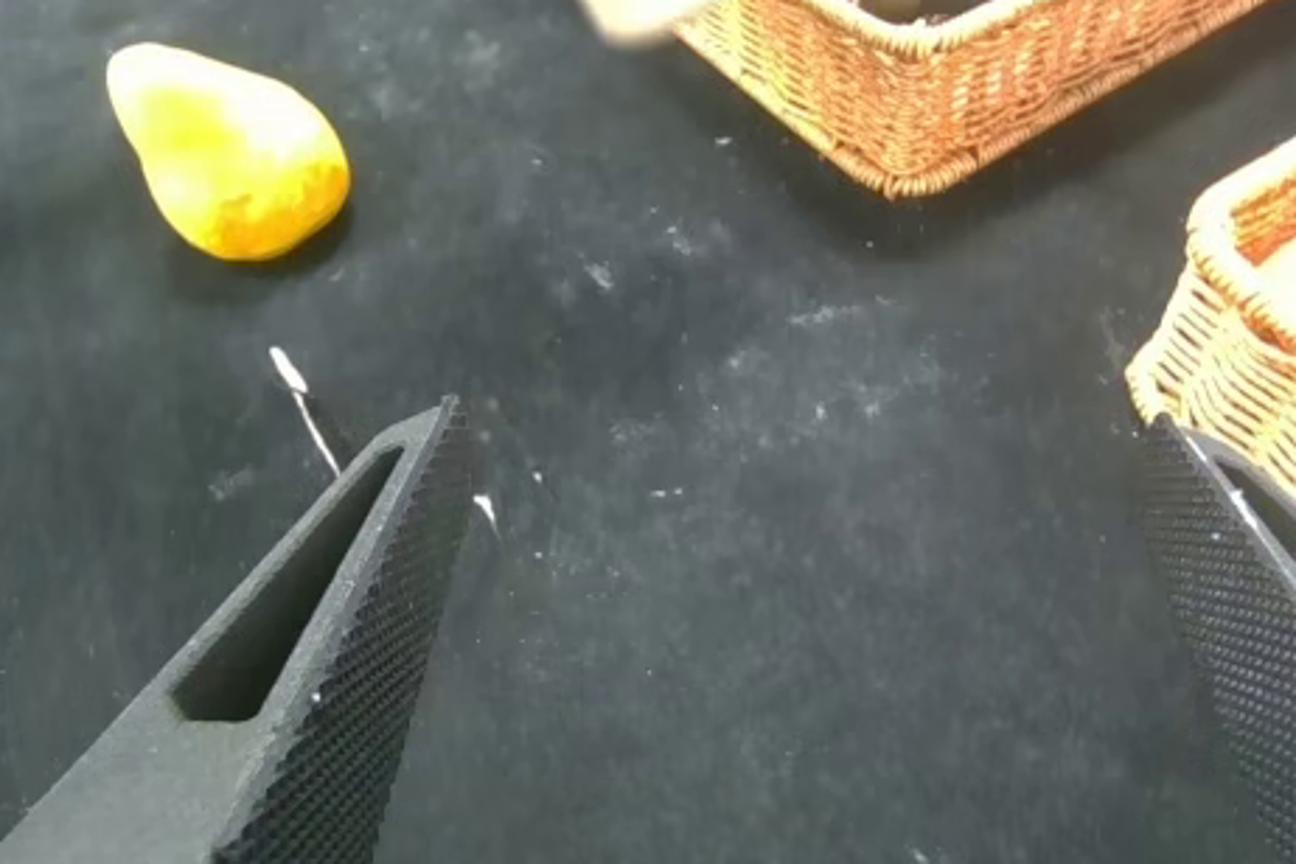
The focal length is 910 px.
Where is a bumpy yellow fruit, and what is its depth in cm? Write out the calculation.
Location: (239, 147)
Edge pixels: (147, 176), (310, 103)
Span in pixels = √((310 - 147)² + (176 - 103)²) = 179 px
True span ≈ 6.6 cm
Distance from the camera = focal length × true span / span in pixels = 910 × 6.6 / 179 = 33.6 cm
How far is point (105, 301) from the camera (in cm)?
37.0
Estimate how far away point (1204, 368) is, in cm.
26.6
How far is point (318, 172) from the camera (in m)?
0.361
